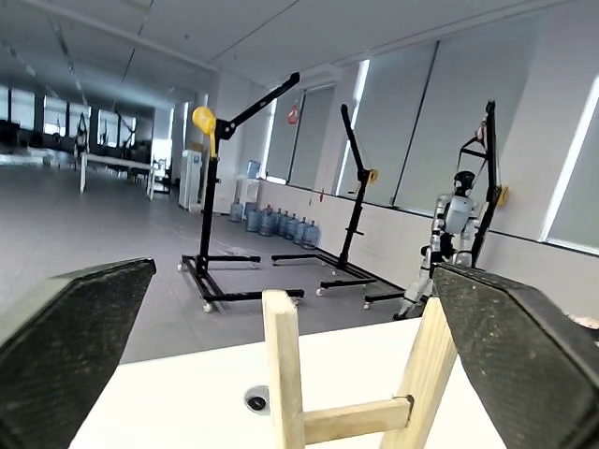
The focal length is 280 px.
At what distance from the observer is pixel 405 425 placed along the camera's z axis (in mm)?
167

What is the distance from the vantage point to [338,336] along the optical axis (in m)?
0.631

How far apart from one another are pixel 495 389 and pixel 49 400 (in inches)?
3.66

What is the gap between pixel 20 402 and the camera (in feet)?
0.153

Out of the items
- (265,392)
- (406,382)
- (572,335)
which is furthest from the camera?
(265,392)

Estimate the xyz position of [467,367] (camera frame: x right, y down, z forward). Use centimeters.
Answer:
(4.5, 3.2, 7.6)

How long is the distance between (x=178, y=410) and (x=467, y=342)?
411 mm

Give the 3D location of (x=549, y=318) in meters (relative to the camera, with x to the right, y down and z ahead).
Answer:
(0.049, 0.014, 0.056)

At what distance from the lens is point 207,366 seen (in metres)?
0.465

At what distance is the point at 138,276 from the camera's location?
0.281 ft

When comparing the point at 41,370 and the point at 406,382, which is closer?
the point at 41,370

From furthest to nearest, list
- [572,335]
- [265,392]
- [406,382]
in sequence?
[265,392]
[406,382]
[572,335]

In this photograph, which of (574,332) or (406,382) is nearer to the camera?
(574,332)

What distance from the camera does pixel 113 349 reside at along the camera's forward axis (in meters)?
0.076

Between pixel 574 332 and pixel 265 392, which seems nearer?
pixel 574 332

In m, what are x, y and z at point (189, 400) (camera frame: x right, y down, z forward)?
(-0.152, 0.216, 0.394)

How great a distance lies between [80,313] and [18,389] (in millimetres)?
19

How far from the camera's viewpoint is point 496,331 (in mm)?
65

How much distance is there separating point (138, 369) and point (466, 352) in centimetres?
48.3

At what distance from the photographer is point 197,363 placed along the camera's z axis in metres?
0.466

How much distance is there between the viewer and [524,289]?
2.52 inches

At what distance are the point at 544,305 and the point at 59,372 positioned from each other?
100 millimetres
